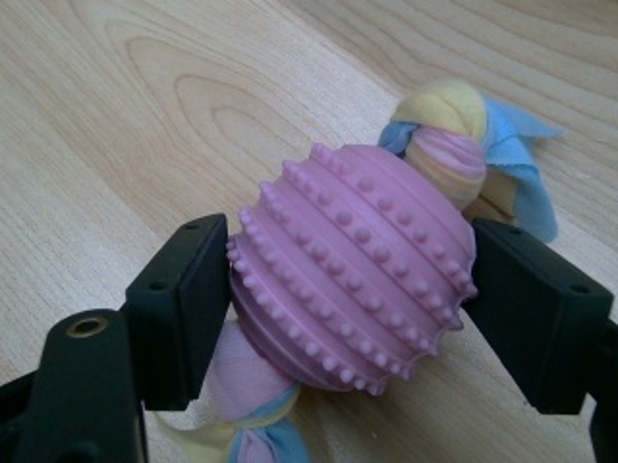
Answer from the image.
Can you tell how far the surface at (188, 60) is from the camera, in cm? Around 16.2 cm.
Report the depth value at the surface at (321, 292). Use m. 0.078 m from the camera.
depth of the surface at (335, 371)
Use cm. 7.9 cm.
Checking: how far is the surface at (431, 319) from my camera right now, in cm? Approximately 8.0 cm.
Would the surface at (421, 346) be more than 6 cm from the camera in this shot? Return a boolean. true
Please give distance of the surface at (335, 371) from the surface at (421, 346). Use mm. Best guess: 17 mm.
